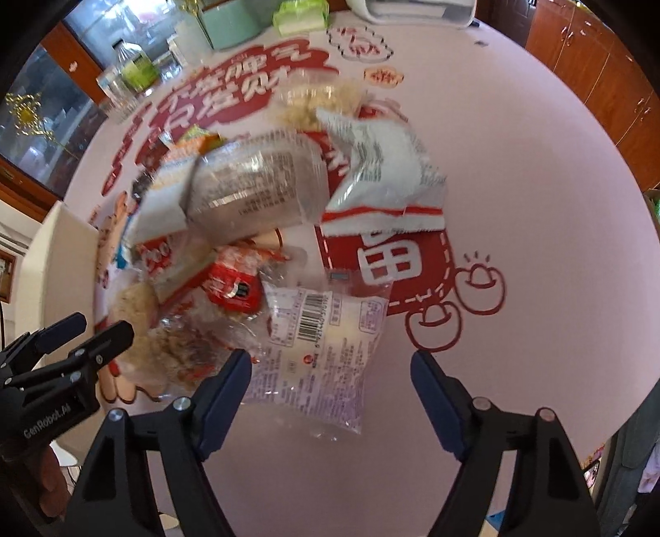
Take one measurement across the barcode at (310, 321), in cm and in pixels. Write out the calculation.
Actual size ≈ 2.6 cm
Edge pixels: (307, 340), (317, 293)
Apparent size = √((317 - 307)² + (340 - 293)²) = 48 px
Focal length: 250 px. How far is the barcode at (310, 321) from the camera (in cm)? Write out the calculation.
Depth = focal length × actual size / apparent size = 250 × 2.6 / 48 = 13.5 cm
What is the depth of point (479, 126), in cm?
18.3
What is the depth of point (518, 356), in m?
0.135
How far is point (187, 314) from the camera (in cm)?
15.8
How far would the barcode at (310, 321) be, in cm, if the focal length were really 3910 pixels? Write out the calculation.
Depth = focal length × actual size / apparent size = 3910 × 2.6 / 48 = 211.8 cm
